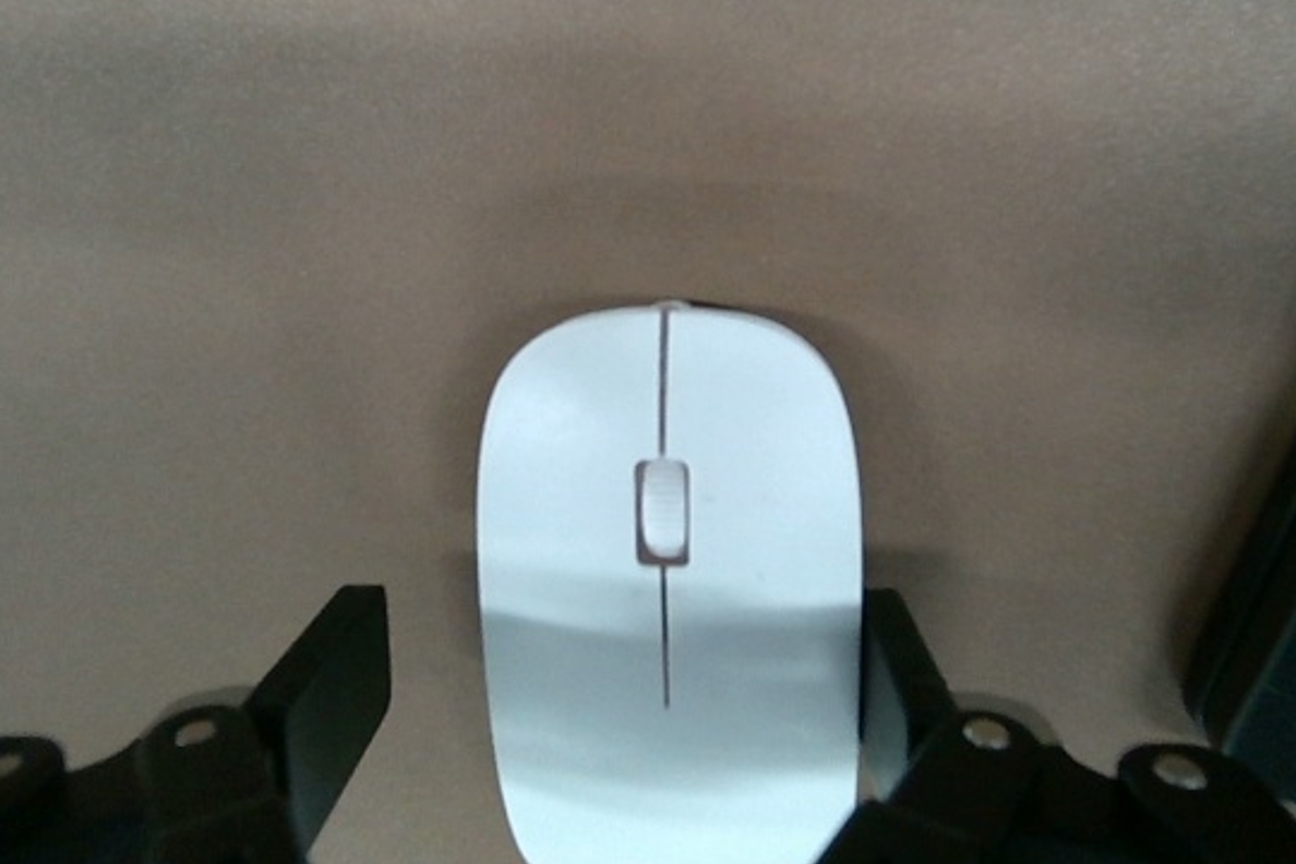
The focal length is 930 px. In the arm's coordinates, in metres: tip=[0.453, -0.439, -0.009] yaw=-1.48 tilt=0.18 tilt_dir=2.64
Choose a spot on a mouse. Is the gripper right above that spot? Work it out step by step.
Mouse: pixel (673, 488)
Spot straight below the gripper: (618, 652)
Offset right in the picture ≈ 0.013 m
Offset up in the picture ≈ 0.042 m
Picture right, in the arm's axes = (cos(yaw), sin(yaw)) = (cos(-1.48), sin(-1.48)) = (0.091, -0.996)
Picture up, in the arm's axes = (-sin(yaw), cos(yaw)) = (0.996, 0.091)
Move = offset right × picture right + offset up × picture up = 0.013 × (0.091, -0.996) + 0.042 × (0.996, 0.091) = (0.043, -0.009) m
Target = tip + move = (0.453, -0.439) + (0.043, -0.009) = (0.496, -0.448) m
Distance to move = √(0.043² + (-0.009)²) = 0.044 m
Lined up (within 0.02 m)? 0.044 ≥ 0.02, so no
